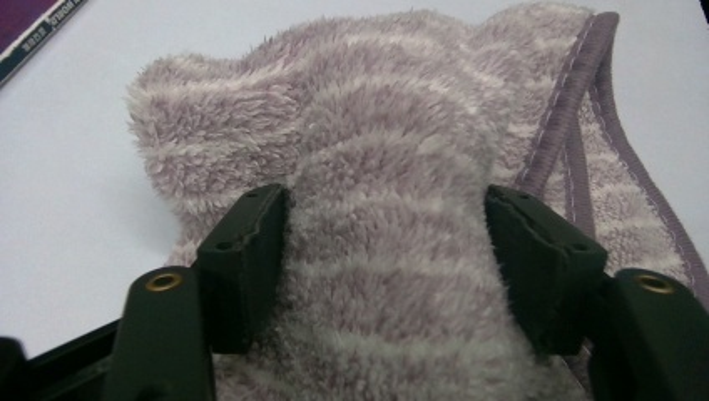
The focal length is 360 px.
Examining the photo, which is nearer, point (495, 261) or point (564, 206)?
point (495, 261)

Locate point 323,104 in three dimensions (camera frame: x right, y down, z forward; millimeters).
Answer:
(-7, -22, 83)

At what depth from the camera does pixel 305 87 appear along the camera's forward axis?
87 mm

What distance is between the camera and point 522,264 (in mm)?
74

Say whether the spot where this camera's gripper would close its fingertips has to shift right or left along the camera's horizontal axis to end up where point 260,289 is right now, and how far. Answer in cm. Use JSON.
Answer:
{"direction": "left", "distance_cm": 2.7}

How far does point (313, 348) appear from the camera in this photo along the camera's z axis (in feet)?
0.23

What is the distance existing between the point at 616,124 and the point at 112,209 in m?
0.17

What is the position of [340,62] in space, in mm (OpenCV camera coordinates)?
(-3, -32, 85)

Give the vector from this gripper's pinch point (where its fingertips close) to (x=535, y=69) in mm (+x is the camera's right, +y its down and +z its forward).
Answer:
(51, -49, 6)

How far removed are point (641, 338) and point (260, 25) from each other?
0.527 feet

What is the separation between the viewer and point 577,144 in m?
0.12

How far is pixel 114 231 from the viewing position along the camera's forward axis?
0.11 meters

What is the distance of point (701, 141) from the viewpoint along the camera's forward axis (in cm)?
13.7

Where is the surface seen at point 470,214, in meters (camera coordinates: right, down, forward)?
(0.025, 0.003, 0.078)

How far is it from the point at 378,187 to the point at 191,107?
4.9 centimetres

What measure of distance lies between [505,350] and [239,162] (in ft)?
0.23

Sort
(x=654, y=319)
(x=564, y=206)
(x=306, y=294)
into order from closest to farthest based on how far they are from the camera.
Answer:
(x=654, y=319) < (x=306, y=294) < (x=564, y=206)

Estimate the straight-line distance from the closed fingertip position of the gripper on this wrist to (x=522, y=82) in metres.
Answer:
0.06

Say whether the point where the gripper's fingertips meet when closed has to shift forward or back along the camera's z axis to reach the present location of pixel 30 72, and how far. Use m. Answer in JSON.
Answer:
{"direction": "forward", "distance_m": 0.022}

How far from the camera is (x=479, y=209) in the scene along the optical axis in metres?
0.08

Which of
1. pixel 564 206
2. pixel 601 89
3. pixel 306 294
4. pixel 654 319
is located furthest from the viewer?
pixel 601 89

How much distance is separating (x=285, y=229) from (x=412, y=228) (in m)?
0.03

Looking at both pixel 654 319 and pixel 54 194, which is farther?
pixel 54 194

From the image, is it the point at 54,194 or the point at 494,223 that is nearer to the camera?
the point at 494,223

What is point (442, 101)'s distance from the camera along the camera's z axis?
0.260ft

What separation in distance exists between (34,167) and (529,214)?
0.15m

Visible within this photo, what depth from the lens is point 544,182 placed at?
0.10m
